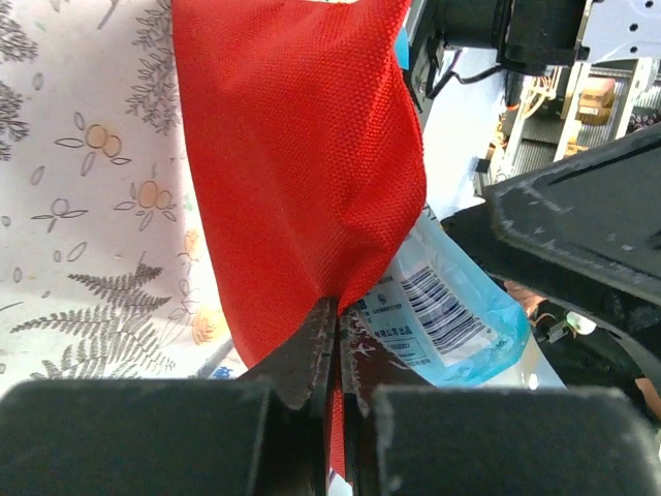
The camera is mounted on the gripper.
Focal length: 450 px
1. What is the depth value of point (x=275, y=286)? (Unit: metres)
0.160 m
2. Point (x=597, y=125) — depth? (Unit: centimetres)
360.1 cm
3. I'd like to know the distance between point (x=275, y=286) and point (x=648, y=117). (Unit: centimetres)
421.1 cm
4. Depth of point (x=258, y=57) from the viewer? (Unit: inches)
5.7 in
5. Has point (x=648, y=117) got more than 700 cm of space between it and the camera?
No
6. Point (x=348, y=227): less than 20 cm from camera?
Yes
